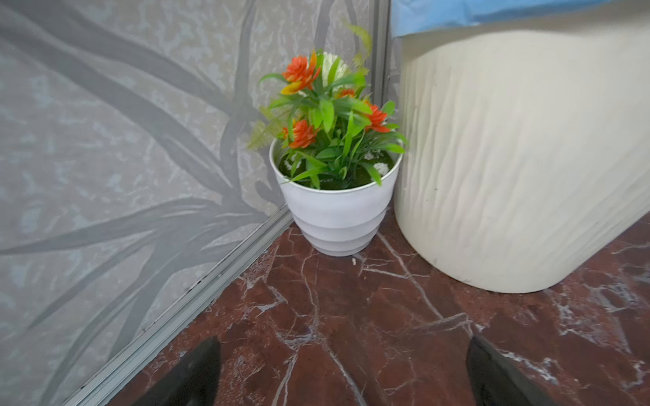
Question: So is the spot at (543, 95) further from the camera than 200 mm, would you say? Write 1 for yes and 0 for no.
Answer: 0

Question: Where in the image do you see the pot, and how far from the camera (in millimetres)? If something is missing from the image, reply 'null'.
Answer: (335, 218), 241 mm

